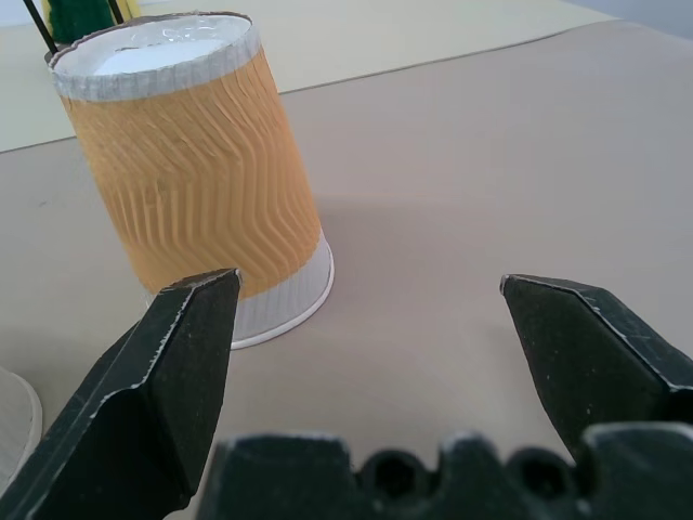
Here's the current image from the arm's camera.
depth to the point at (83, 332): 14.7 centimeters
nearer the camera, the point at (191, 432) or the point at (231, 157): the point at (191, 432)
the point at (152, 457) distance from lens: 6.2 centimeters
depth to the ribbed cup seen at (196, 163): 11.4 centimeters
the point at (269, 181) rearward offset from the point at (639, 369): 6.3 centimeters
